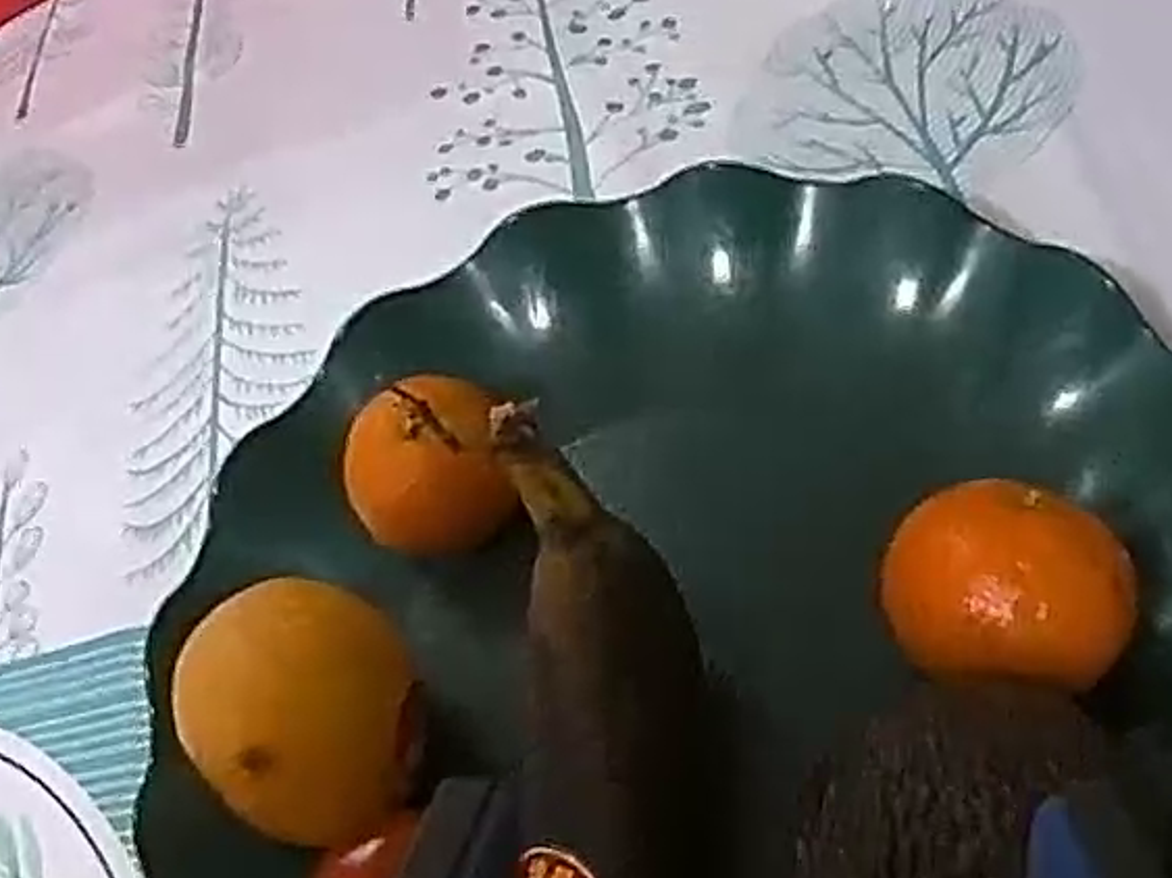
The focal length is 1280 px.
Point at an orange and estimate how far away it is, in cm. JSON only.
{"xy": [1004, 583], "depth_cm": 21.7}
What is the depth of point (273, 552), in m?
0.279
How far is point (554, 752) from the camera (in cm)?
21.9
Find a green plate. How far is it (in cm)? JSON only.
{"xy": [750, 356], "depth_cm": 29.0}
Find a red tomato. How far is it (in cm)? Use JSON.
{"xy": [346, 864], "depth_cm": 22.7}
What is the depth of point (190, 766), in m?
0.252
